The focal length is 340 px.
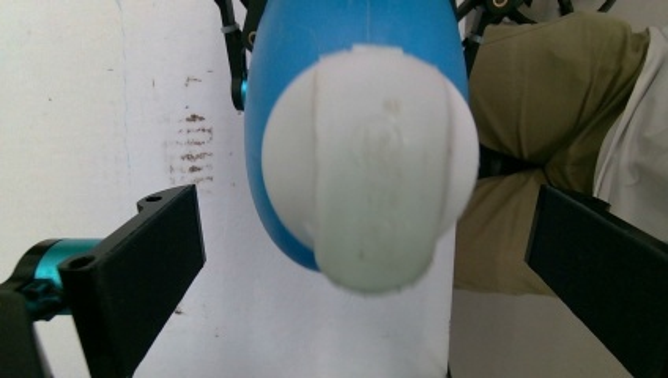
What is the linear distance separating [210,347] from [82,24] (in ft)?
1.028

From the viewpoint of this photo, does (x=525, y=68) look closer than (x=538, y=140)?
Yes

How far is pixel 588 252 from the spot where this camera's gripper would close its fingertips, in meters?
0.061

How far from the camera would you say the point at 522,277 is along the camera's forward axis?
43.8 centimetres

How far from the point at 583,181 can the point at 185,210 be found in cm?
47.3

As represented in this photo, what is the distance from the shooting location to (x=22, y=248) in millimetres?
314

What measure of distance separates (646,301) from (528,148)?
1.522ft

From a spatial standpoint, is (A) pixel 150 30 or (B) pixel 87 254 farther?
(A) pixel 150 30

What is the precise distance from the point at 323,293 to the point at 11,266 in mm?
291

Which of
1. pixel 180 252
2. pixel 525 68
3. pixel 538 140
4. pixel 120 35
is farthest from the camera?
pixel 538 140

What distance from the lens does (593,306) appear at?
0.251 feet

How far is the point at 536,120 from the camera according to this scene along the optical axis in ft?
1.434

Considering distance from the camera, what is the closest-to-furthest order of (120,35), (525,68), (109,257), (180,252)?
1. (109,257)
2. (180,252)
3. (120,35)
4. (525,68)

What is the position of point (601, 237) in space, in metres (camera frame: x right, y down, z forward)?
(0.058, 0.011, 0.074)

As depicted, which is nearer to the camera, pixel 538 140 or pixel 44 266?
pixel 44 266

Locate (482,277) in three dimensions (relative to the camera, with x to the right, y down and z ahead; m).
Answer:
(0.196, 0.118, 0.449)

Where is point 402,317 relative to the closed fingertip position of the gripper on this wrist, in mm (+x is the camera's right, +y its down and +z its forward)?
(55, 114, 210)

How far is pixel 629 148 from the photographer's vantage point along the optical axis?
377 mm

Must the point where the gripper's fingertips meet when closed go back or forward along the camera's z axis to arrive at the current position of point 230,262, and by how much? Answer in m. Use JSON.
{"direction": "forward", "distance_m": 0.203}

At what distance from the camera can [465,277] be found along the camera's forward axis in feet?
1.496

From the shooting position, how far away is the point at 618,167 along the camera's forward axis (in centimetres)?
38.3

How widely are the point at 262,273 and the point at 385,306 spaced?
0.119m

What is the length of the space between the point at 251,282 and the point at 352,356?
4.71 inches

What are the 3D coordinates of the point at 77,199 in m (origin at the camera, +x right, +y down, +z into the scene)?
(-0.235, 0.010, 0.311)

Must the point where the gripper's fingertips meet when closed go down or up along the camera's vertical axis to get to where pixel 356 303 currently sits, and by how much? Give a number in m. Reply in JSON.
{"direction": "down", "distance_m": 0.100}

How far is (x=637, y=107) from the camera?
1.235 feet

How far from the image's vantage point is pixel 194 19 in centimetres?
29.8
